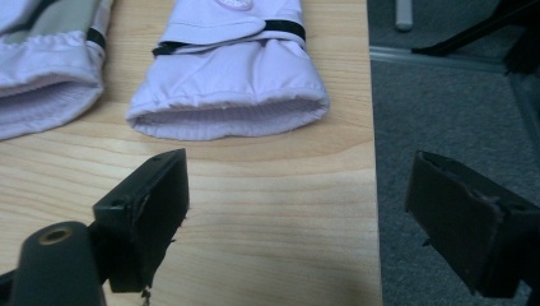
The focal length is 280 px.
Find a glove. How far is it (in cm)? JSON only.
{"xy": [233, 83], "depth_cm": 14.9}
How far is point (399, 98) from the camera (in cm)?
104.7
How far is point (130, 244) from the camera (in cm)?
6.4
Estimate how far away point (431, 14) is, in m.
1.343
